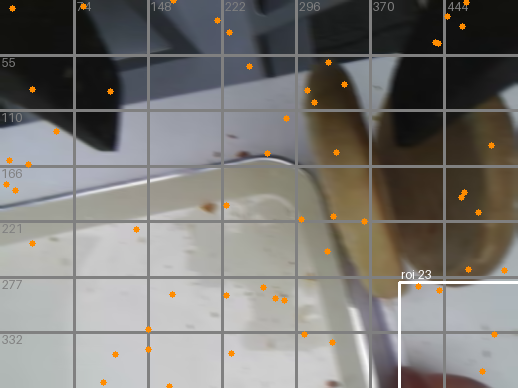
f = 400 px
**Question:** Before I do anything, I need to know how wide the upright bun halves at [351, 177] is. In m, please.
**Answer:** about 0.017 m

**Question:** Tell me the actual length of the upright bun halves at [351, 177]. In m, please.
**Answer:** about 0.079 m

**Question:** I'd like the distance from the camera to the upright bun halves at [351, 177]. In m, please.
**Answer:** about 0.112 m

